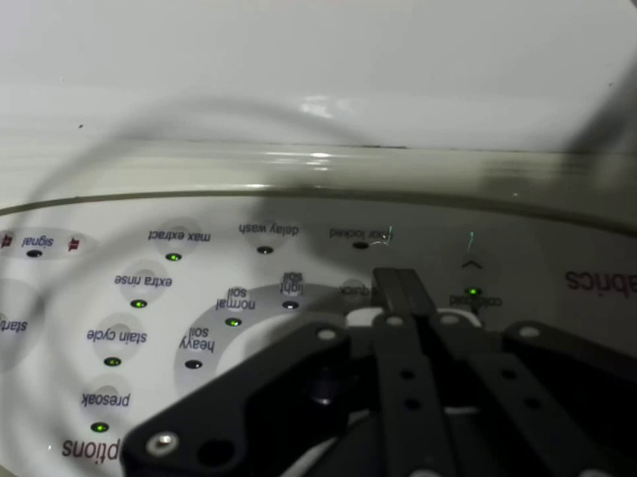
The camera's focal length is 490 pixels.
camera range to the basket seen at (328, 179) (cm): basket not visible
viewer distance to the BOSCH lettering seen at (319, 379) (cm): not in frame
